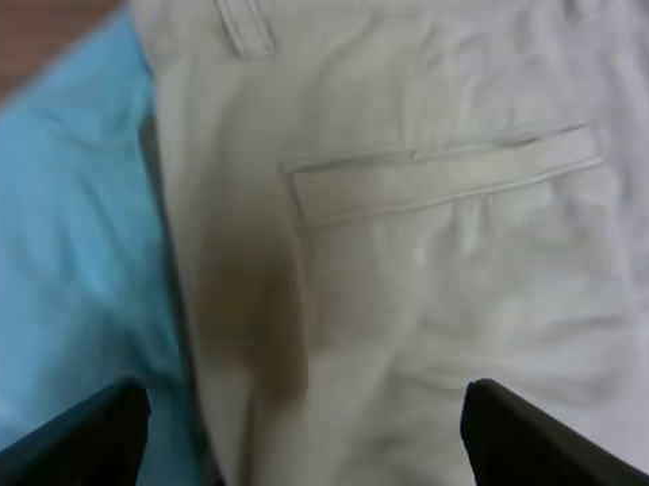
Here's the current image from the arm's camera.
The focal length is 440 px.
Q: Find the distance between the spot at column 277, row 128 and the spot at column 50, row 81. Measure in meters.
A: Around 0.086 m, point to point.
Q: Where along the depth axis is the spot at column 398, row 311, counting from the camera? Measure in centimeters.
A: It's roughly 13.9 cm from the lens.
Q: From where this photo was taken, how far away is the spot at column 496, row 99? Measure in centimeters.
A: The depth is 16.1 cm.
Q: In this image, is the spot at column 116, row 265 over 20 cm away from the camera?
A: No
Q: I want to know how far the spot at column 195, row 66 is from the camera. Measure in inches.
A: Somewhere near 5.1 in.
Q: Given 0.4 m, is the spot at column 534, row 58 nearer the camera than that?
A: Yes
